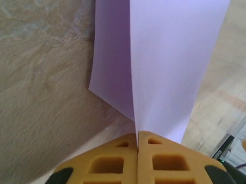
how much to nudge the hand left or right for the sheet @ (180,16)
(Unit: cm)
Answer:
For the sheet @ (180,16): 2.1 centimeters to the right.
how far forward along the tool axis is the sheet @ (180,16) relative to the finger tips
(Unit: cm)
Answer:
3.4 centimeters in the pointing direction.
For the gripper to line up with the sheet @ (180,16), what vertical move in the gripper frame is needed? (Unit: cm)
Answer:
Nudge it 4.7 centimeters up.
